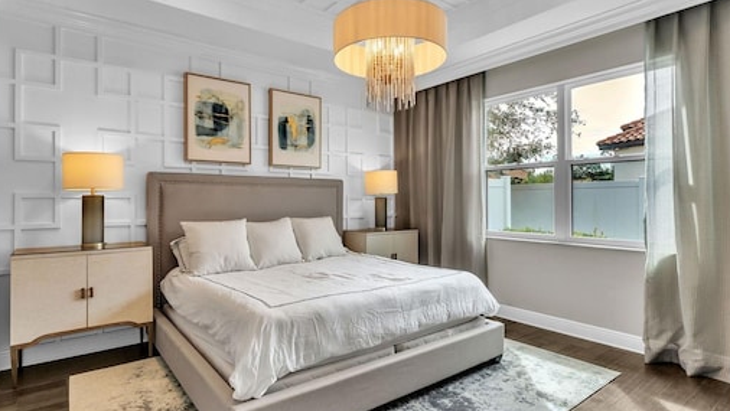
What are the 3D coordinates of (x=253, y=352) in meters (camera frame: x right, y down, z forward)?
(-0.49, 0.64, 1.80)

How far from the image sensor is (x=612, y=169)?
3471 mm

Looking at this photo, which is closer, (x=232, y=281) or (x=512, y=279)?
(x=232, y=281)

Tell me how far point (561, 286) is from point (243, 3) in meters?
3.62

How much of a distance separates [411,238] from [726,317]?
2.63 m

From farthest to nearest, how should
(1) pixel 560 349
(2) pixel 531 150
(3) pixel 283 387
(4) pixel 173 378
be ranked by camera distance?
(2) pixel 531 150 → (1) pixel 560 349 → (4) pixel 173 378 → (3) pixel 283 387

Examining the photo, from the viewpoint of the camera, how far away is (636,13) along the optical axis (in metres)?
2.98

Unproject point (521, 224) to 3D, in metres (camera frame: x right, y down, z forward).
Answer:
(1.53, 0.18, 4.12)

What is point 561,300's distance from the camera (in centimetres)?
374

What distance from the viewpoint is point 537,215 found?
399 cm

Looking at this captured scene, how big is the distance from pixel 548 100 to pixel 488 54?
28.0 inches

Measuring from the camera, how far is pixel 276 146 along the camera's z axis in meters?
4.11

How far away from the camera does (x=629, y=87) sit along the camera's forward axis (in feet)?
11.1

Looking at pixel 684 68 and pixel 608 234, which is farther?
pixel 608 234

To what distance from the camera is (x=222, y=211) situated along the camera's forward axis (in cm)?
370

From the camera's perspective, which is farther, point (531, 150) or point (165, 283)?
point (531, 150)

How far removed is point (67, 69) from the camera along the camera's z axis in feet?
9.87

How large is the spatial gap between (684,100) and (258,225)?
3327 millimetres

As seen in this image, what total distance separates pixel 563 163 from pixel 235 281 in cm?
298

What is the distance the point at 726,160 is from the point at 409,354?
2430 millimetres

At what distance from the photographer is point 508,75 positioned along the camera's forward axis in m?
4.12

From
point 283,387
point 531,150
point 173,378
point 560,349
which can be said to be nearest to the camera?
point 283,387

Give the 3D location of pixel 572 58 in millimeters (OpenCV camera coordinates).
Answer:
(1798, -1284, 3645)
